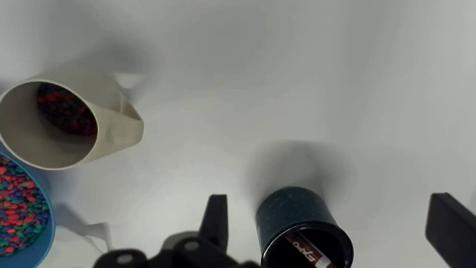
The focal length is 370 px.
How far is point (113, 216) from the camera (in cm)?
45.7
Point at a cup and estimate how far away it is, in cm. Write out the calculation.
Pixel: (54, 150)
Endpoints: (1, 140), (123, 95)
Apparent size = sqrt((123 - 1)^2 + (140 - 95)^2) = 130 px
Real size: about 11.9 cm
Depth = focal length * real size / apparent size = 370 * 11.9 / 130 = 33.9 cm
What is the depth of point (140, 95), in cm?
40.7
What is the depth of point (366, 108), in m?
0.446
